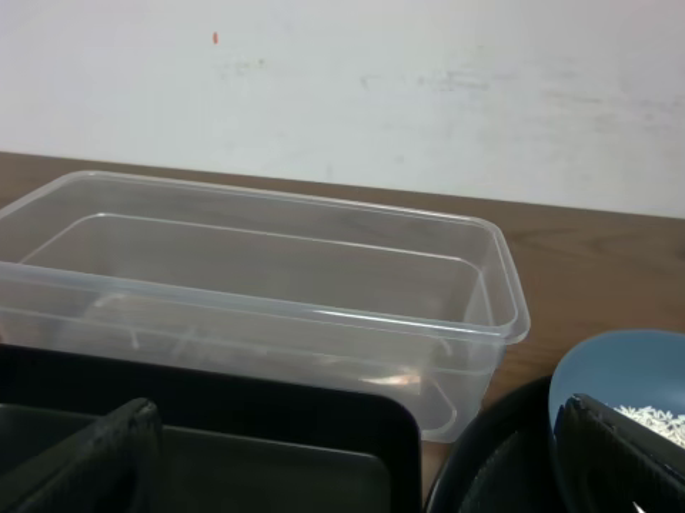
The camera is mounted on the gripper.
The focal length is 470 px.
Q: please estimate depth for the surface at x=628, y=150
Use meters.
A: The camera is 0.558 meters from the surface at x=628, y=150.
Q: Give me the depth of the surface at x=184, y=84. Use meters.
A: Estimated at 0.576 meters.
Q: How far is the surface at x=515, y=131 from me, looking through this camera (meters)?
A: Somewhere near 0.561 meters.
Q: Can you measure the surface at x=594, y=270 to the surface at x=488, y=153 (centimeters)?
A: The distance is about 19.5 centimeters.
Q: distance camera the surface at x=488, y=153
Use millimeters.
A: I'd estimate 578 millimeters.
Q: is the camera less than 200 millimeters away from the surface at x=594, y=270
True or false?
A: False
